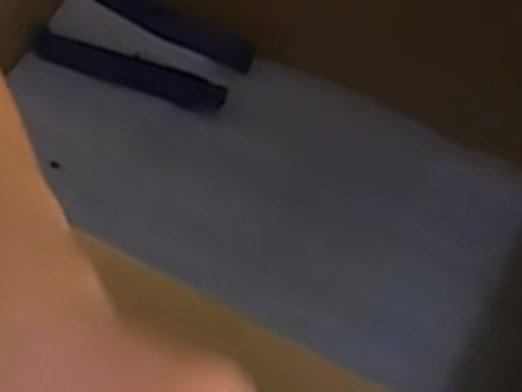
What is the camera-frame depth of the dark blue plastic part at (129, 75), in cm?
96.6
